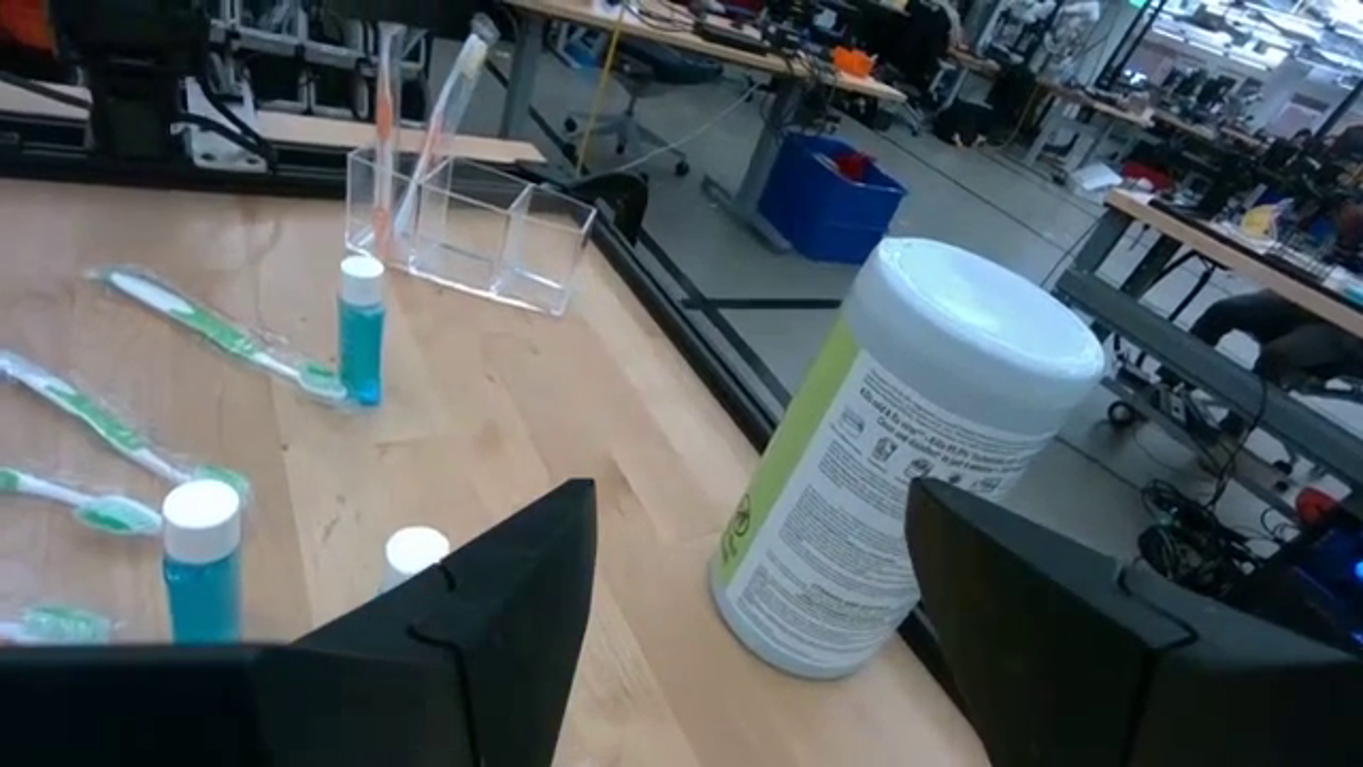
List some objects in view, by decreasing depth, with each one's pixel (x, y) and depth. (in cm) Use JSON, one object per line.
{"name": "blue plastic bin", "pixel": [827, 216], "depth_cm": 305.7}
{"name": "office chair", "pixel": [644, 69], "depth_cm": 294.8}
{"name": "clear plastic organizer", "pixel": [488, 233], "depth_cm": 54.0}
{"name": "wrapped green toothbrush", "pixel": [314, 378], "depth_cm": 41.2}
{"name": "small blue liquid bottle", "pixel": [363, 312], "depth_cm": 38.2}
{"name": "wrapped toothbrush", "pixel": [120, 435], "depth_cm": 34.2}
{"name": "wrapped toothbrush", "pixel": [109, 514], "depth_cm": 30.3}
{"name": "wrapped toothbrush", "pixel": [37, 625], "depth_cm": 26.5}
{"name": "white wipes canister", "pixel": [948, 363], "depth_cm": 25.5}
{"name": "small blue liquid bottle", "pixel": [201, 569], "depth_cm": 24.1}

